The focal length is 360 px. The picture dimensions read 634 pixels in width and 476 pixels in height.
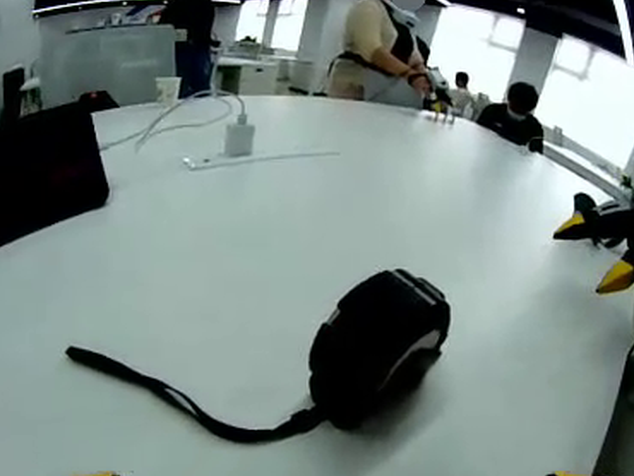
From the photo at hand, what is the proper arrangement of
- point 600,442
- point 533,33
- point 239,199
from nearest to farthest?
point 600,442, point 239,199, point 533,33

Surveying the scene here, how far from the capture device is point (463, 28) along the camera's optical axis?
4.984 metres

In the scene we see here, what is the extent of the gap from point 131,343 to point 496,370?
29.4cm

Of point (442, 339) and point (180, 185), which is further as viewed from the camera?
point (180, 185)

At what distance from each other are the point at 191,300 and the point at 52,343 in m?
0.124

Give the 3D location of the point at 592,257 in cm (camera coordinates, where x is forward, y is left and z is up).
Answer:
(56.1, -53.0, -0.9)

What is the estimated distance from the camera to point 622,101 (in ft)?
11.098

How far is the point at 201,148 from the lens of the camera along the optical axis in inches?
24.99

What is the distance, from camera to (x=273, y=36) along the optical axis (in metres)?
6.180

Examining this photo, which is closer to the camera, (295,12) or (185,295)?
(185,295)

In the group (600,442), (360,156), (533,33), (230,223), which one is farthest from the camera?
(533,33)

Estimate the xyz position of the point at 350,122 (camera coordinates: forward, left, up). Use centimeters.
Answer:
(103.8, -9.2, 34.6)

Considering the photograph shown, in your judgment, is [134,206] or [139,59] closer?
[134,206]

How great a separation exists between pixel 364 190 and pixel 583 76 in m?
5.381

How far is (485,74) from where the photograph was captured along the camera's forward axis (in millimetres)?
4928

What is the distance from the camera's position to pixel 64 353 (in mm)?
210

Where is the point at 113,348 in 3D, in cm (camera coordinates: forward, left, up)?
(22.7, 15.0, -7.2)

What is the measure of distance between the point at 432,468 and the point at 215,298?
21.1cm

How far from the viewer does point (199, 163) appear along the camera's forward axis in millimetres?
559

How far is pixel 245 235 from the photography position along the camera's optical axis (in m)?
0.384

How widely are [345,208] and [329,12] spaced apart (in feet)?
20.579

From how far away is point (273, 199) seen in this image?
474 mm

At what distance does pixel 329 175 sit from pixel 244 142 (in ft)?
0.494
